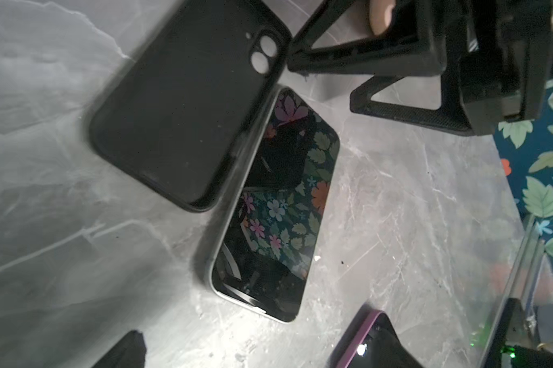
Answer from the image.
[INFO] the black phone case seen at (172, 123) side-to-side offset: Left by 50 mm.
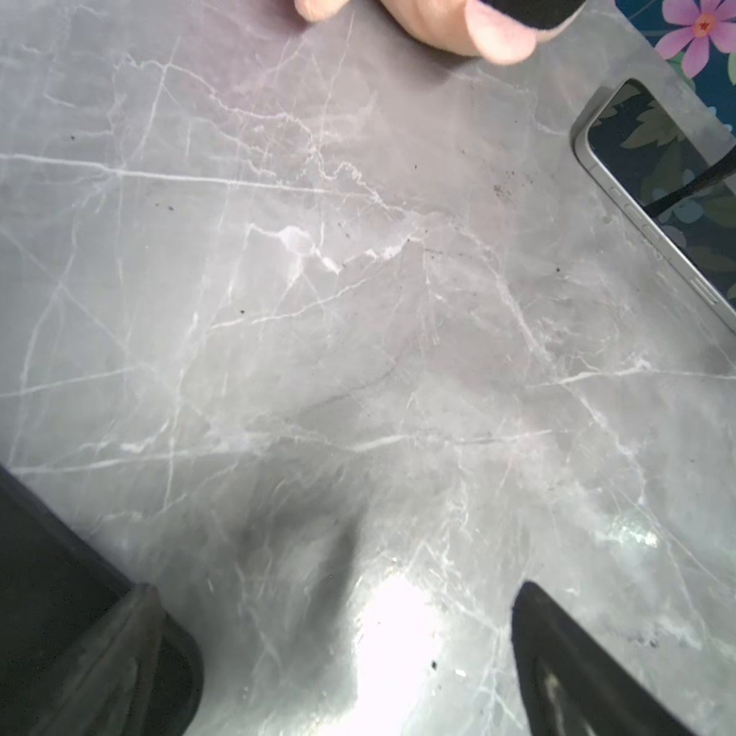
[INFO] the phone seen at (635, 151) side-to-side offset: Right by 164 mm.
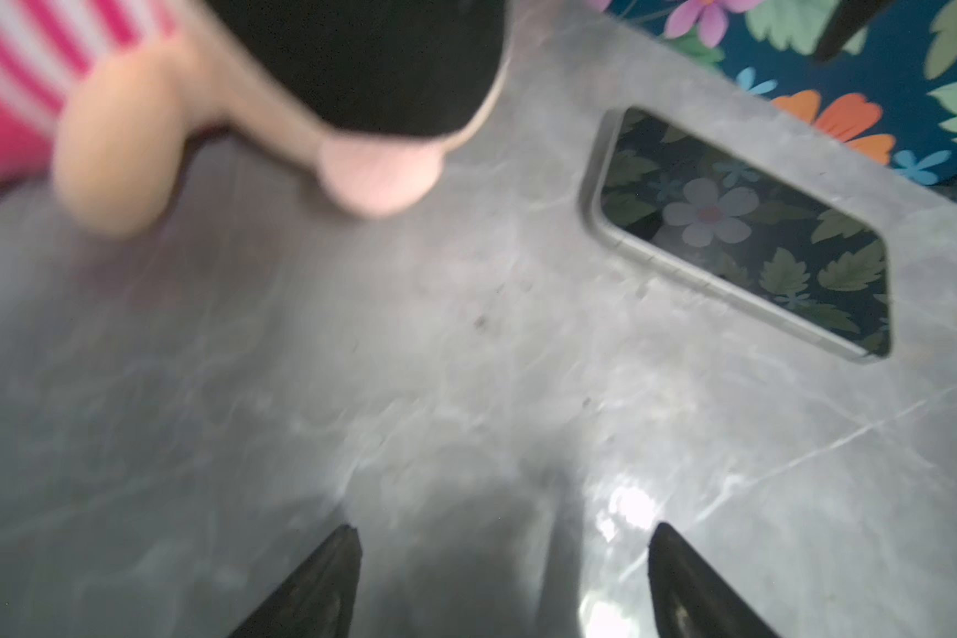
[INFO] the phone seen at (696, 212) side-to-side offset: Right by 84 mm.
